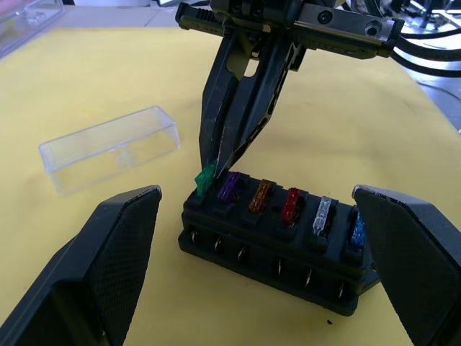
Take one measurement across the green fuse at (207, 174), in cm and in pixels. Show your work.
Physical span: about 1.6 cm
Edge pixels: (196, 189), (216, 165)
Span in pixels = sqrt((216 - 196)^2 + (189 - 165)^2) = 31 px
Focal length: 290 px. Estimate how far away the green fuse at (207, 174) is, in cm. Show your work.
Distance = focal length * physical span / span in pixels = 290 * 1.6 / 31 = 15.0 cm
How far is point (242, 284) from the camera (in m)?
0.151
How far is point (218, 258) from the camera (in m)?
0.154
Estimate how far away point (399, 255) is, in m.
0.074
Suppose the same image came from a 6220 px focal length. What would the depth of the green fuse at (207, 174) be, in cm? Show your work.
Distance = focal length * physical span / span in pixels = 6220 * 1.6 / 31 = 321.0 cm
